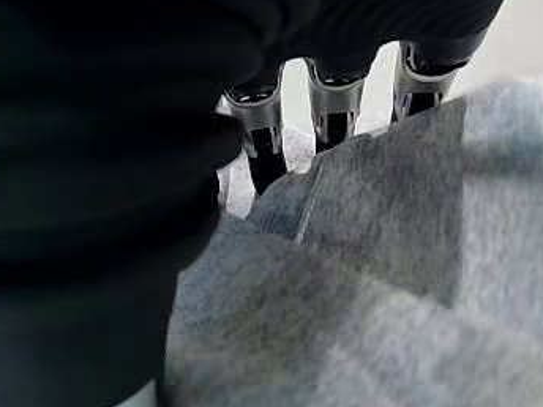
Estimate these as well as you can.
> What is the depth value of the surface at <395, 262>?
0.116 meters
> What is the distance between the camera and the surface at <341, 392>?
0.096 meters
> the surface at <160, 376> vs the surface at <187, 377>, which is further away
The surface at <187, 377>
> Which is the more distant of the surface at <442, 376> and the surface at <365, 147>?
The surface at <365, 147>
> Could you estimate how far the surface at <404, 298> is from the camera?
0.106 meters
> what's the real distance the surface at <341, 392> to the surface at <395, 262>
0.034 meters
